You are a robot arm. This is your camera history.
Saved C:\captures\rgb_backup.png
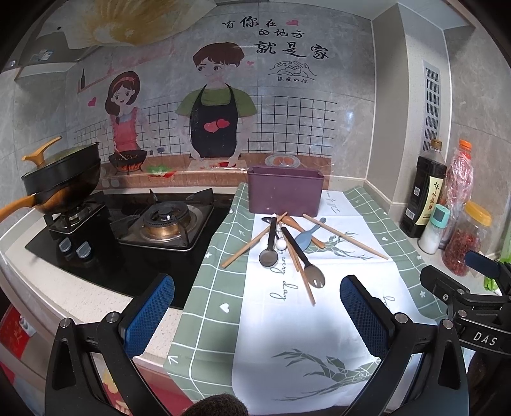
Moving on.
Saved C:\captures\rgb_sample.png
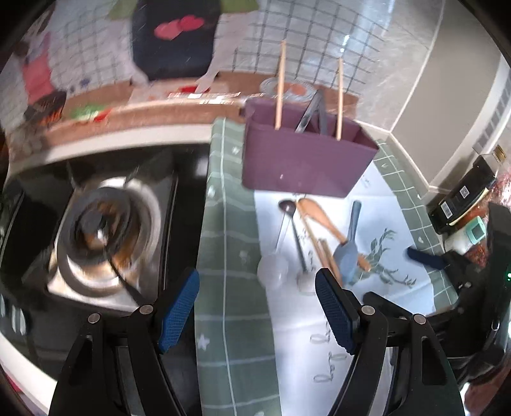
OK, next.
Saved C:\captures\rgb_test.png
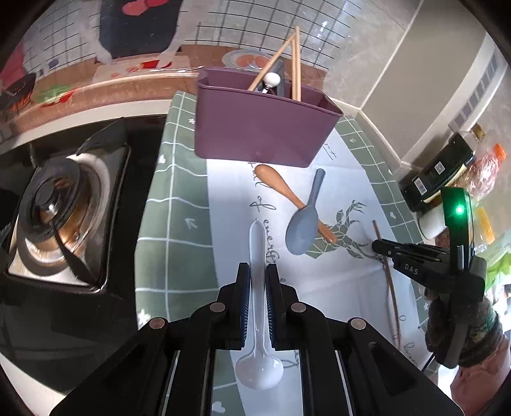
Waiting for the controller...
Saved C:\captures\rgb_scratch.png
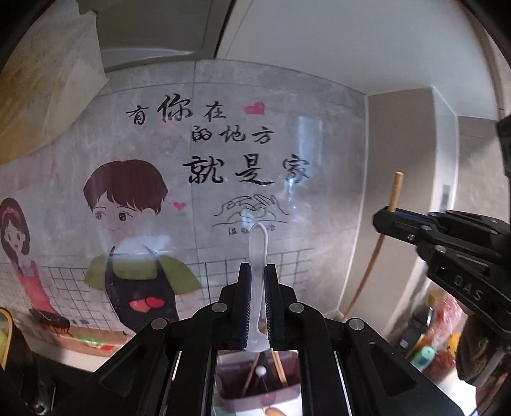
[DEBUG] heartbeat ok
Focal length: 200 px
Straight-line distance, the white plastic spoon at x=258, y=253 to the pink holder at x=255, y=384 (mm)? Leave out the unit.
371

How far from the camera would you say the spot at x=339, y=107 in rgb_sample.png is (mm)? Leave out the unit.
249

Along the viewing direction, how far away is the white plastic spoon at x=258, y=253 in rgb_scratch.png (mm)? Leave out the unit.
124

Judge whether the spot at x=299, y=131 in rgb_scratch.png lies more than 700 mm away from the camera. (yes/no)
No

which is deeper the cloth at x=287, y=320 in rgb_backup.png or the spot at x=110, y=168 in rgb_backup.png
spot at x=110, y=168 in rgb_backup.png

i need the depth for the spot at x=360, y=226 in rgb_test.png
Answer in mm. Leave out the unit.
269

